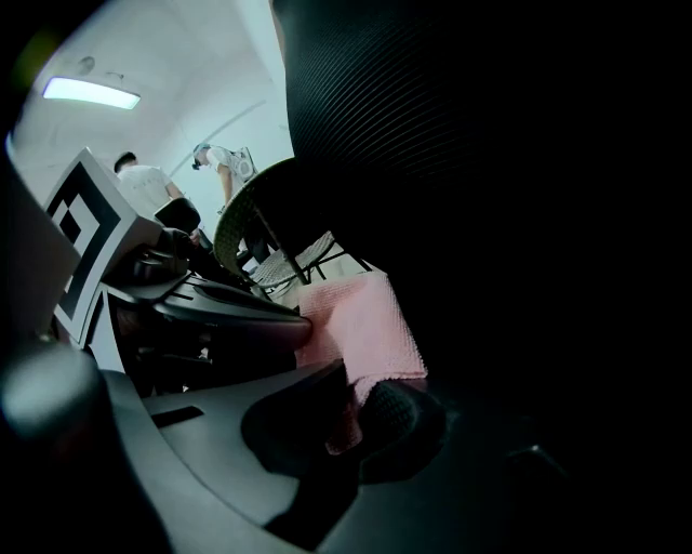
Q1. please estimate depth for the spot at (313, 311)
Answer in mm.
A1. Roughly 147 mm.

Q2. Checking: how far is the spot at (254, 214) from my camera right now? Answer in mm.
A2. About 407 mm.

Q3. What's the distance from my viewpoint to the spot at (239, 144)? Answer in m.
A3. The depth is 1.774 m.

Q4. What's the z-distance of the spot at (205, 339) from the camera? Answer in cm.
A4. Around 6.6 cm.

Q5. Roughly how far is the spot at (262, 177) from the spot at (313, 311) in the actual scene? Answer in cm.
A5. roughly 38.5 cm

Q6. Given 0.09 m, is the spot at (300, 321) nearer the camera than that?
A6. no

